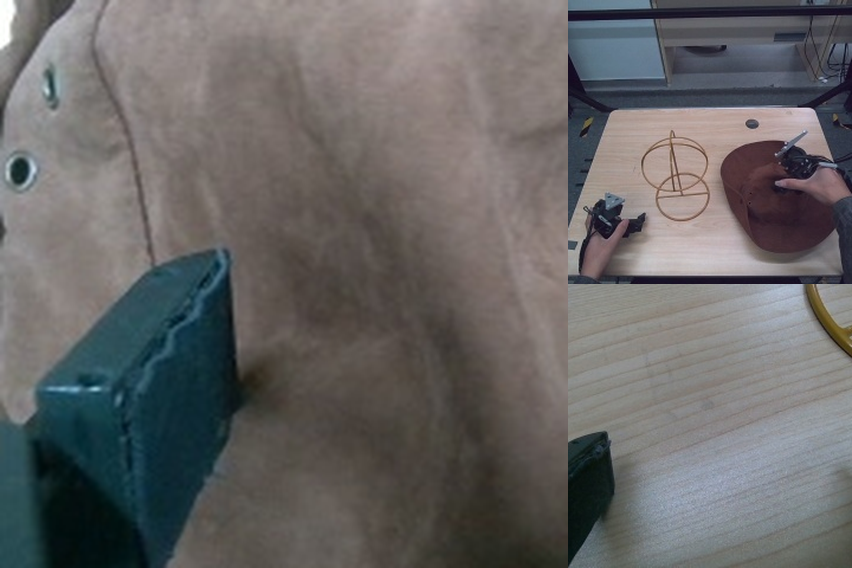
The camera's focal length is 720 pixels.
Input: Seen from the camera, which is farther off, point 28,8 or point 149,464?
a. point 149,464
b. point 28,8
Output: b.
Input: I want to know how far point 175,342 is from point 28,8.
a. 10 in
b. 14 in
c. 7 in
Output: c.
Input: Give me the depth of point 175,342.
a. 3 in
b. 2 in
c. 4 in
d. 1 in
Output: a.
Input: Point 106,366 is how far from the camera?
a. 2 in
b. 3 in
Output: b.
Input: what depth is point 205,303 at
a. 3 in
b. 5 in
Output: a.
